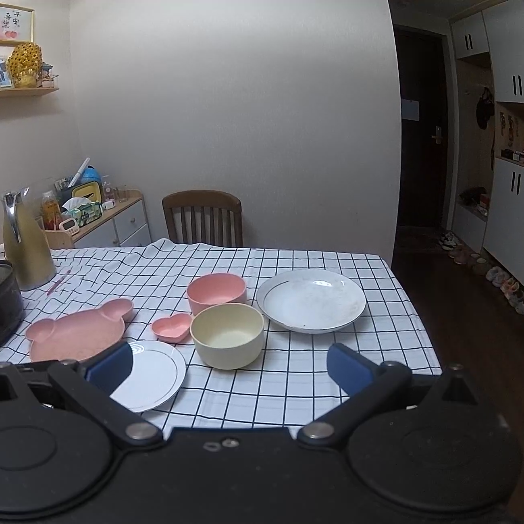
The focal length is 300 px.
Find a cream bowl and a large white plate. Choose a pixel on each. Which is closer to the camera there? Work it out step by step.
Cream bowl: pixel (227, 333), depth ≈ 50.7 cm
Large white plate: pixel (306, 301), depth ≈ 57.7 cm
Comparison: 50.7 < 57.7
Answer: cream bowl
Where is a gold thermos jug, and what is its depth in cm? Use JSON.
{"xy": [28, 253], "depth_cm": 70.6}
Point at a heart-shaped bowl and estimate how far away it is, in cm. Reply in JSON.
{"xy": [171, 330], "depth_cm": 53.9}
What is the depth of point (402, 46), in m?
1.870
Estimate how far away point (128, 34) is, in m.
1.081
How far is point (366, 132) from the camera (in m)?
1.145
